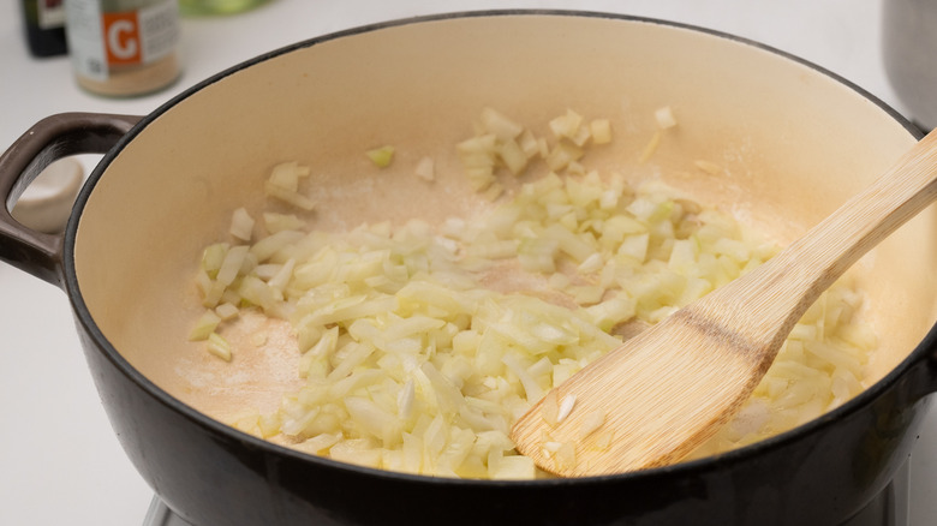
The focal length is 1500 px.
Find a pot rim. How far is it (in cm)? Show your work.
Position in the image: (405, 477)
Endpoints: (63, 255), (933, 327)
Apparent span = √((933 - 63)² + (327 - 255)²) = 873 px
True span ≈ 28.0 cm
Depth = focal length · true span / apparent span = 1500 · 28.0 / 873 = 48.1 cm
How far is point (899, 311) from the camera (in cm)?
62.7
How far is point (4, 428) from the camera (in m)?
0.664
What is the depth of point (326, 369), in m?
0.637
